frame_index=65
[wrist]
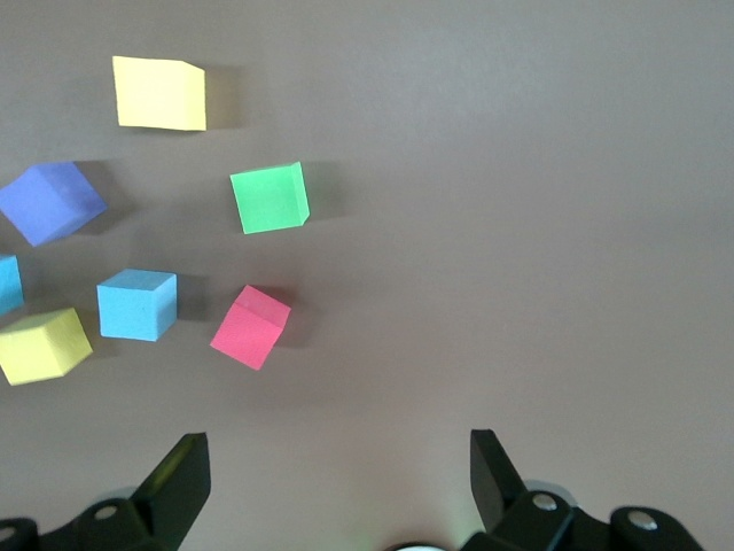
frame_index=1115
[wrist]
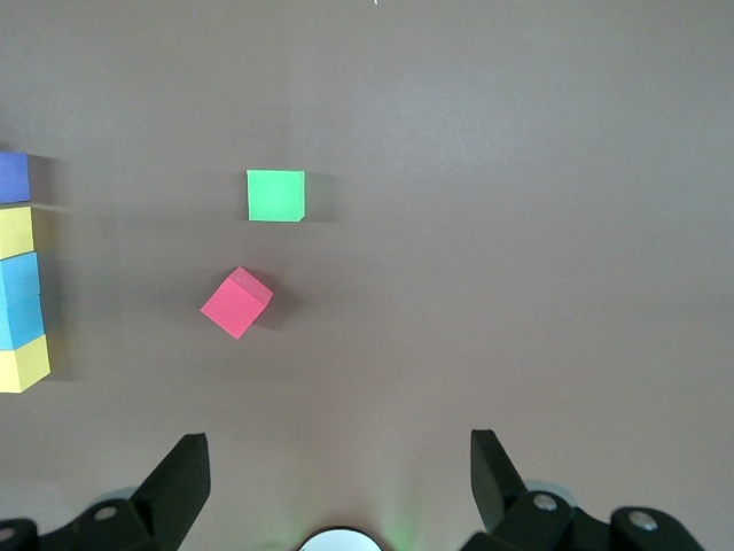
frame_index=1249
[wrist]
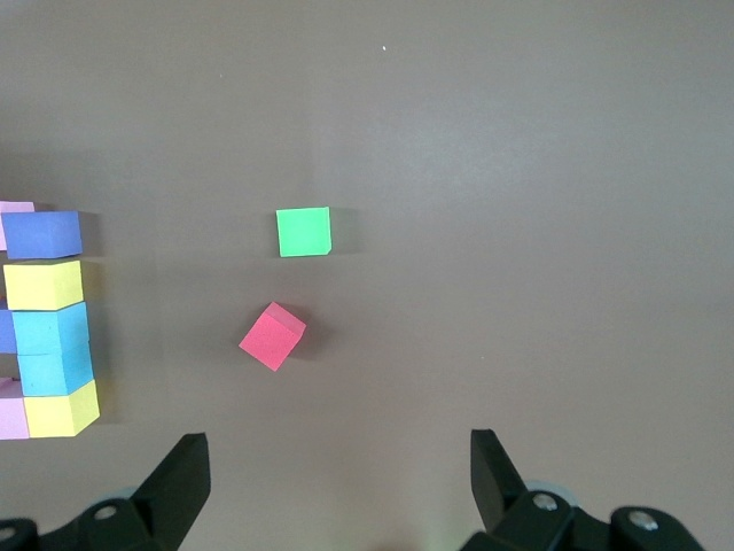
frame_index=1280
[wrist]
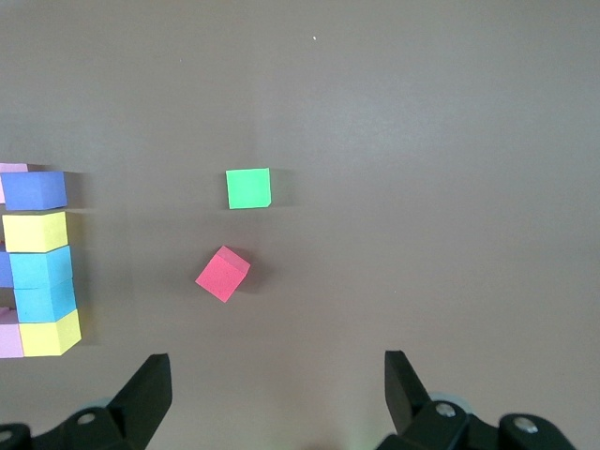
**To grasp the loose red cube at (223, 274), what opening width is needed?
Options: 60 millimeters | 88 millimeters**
60 millimeters

